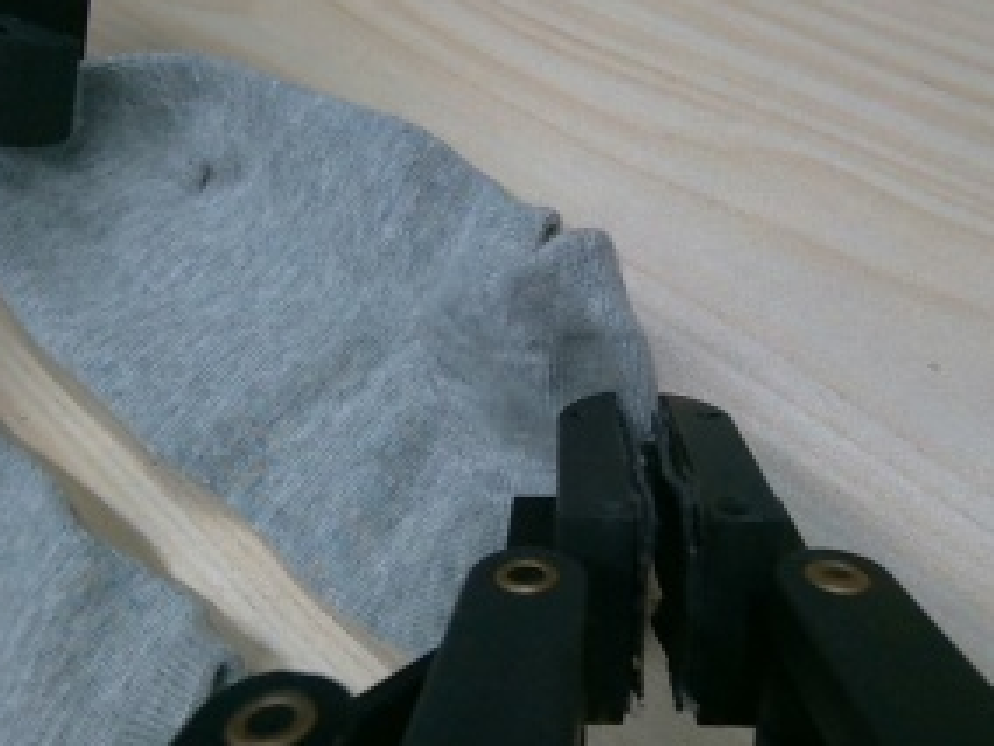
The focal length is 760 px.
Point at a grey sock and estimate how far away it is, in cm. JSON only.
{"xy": [341, 323], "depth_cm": 13.8}
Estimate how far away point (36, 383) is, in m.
0.15
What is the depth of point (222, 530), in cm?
12.8
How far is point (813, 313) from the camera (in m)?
0.14
